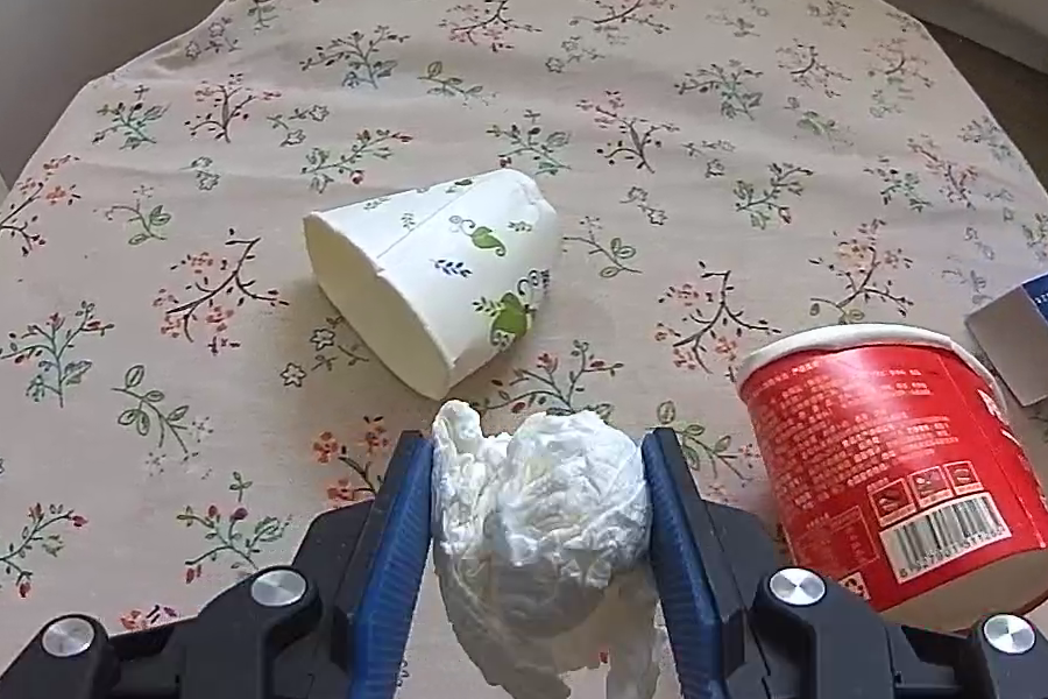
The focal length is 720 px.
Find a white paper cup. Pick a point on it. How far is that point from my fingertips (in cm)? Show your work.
Where the fingertips would meet: at (537, 465), depth ≈ 13.1 cm
White paper cup: at (438, 276), depth ≈ 24.0 cm
Ahead = object depth - fingertip depth = 24.0 - 13.1 = 10.9 cm
Right of the fingertips ≈ -3.3 cm
Down from the fingertips ≈ -3.5 cm
Distance = √(ahead² + right² + down²) = √(10.9² + (-3.3)² + (-3.5)²) = 11.9 cm
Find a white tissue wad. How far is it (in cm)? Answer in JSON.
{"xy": [542, 513], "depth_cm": 10.2}
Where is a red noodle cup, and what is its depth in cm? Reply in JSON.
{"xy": [904, 486], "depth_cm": 17.3}
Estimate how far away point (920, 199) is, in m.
0.36
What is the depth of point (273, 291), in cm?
27.3
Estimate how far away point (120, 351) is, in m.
0.25
